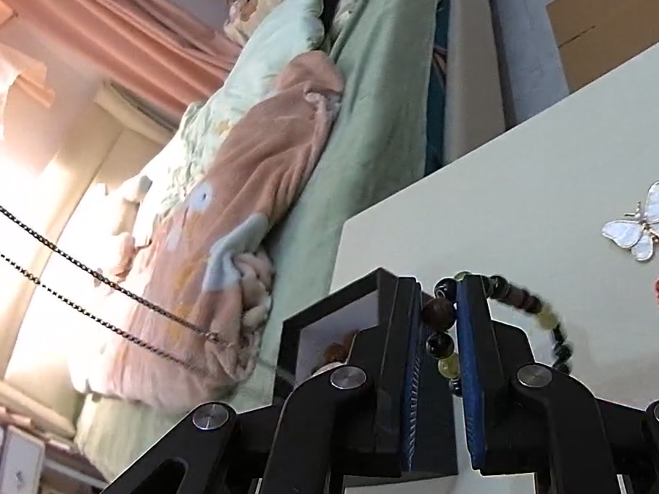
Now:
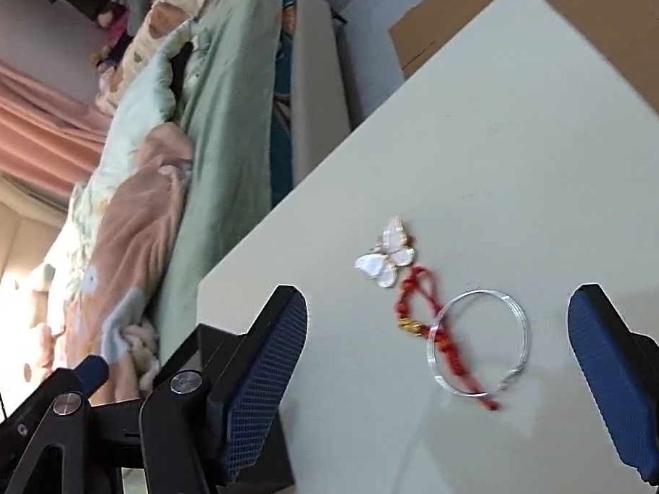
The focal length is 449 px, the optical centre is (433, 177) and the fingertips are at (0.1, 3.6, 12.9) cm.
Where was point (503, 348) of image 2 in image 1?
out of view
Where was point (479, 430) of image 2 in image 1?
out of view
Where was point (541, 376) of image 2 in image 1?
out of view
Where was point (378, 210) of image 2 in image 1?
[626, 174]
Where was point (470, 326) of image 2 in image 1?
out of view
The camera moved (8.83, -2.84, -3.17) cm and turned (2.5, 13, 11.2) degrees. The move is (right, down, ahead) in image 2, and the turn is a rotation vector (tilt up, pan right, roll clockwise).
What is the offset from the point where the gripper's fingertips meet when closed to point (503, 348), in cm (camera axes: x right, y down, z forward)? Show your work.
Same point in image 1: out of view, so can't triangulate
Depth by eye: about 18.6 cm
Right of the camera: about 3.1 cm
Down from the camera: about 7.5 cm
Offset = (right, down, depth) - fingertips = (3.1, 7.5, 18.6) - (0.1, 3.6, 12.9) = (3.0, 3.9, 5.7) cm
Between the fingers? no
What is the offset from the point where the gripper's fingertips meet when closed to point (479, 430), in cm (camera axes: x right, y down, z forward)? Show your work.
Same point in image 1: out of view, so can't triangulate
Depth by eye: about 17.4 cm
Right of the camera: about 2.0 cm
Down from the camera: about 11.1 cm
Offset = (right, down, depth) - fingertips = (2.0, 11.1, 17.4) - (0.1, 3.6, 12.9) = (1.9, 7.5, 4.5) cm
Between the fingers? no
